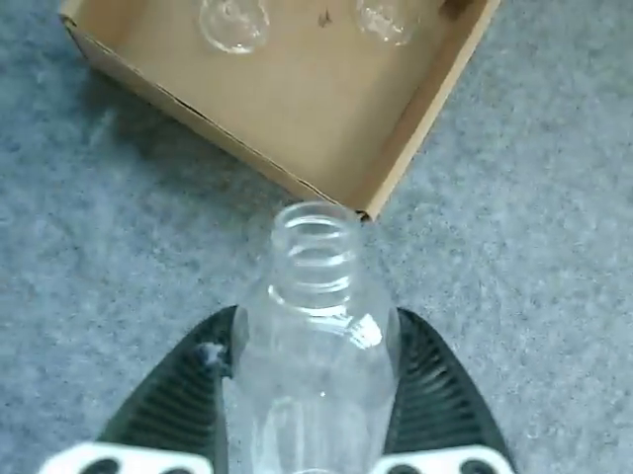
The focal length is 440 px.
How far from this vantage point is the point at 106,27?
0.199 meters

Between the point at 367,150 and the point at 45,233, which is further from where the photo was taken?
the point at 367,150

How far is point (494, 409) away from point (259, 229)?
0.543 ft

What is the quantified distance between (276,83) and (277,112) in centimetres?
1.5

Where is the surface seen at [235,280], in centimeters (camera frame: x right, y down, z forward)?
(-4.7, 2.2, 22.5)

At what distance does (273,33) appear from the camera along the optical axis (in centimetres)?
23.8

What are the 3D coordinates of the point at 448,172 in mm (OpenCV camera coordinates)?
(69, -38, 258)

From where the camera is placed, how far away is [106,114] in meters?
0.215

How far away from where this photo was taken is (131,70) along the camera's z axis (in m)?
0.182

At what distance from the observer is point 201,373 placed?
0.314 ft

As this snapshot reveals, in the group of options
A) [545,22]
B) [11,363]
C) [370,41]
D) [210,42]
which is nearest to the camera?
[11,363]

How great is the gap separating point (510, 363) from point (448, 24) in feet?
0.657

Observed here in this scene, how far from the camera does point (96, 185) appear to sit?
21.2cm

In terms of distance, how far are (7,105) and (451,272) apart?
0.237m

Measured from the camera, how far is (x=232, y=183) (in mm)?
228

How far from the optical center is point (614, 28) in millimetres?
299

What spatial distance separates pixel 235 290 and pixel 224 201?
1.79 inches

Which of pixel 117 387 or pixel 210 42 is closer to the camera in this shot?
pixel 117 387

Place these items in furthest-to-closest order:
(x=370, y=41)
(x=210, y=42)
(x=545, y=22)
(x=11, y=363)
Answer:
(x=545, y=22)
(x=370, y=41)
(x=210, y=42)
(x=11, y=363)

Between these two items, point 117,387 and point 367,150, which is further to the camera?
point 367,150

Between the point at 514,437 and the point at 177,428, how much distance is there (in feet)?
0.763

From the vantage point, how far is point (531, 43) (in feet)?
0.918

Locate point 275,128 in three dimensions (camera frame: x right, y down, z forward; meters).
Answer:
(-0.028, -0.057, 0.234)
